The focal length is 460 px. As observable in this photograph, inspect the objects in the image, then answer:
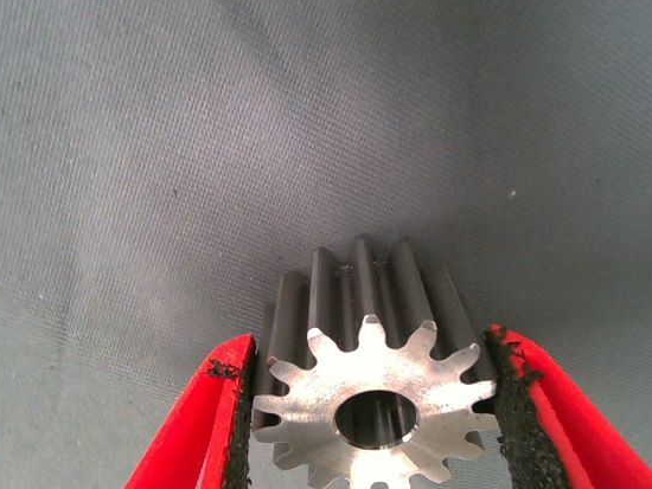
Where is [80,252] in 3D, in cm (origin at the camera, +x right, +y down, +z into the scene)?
(-5.2, 0.2, 9.7)

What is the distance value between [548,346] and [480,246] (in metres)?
0.035

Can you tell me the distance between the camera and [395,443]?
3.40 inches

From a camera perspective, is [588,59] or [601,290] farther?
[601,290]

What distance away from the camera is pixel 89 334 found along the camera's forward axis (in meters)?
0.103

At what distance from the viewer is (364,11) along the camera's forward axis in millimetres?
80

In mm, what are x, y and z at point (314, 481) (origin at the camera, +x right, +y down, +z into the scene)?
(-2, 46, 90)

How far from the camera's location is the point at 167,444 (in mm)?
66

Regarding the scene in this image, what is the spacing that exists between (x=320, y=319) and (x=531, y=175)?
5.5 cm

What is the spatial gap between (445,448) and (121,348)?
73mm

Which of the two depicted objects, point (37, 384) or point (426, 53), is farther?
point (37, 384)

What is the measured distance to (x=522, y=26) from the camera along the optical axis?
8.3 centimetres

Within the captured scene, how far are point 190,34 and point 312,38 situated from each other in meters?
0.021

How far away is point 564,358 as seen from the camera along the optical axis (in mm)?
117

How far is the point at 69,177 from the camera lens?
90mm

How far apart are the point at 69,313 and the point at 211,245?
3.5 cm

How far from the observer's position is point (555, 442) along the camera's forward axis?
6.5 centimetres

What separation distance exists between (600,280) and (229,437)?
0.093 metres

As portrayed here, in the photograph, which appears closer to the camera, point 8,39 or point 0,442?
point 8,39

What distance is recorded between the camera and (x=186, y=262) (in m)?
0.098

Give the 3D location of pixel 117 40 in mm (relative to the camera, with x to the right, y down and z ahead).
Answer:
(-37, -36, 79)
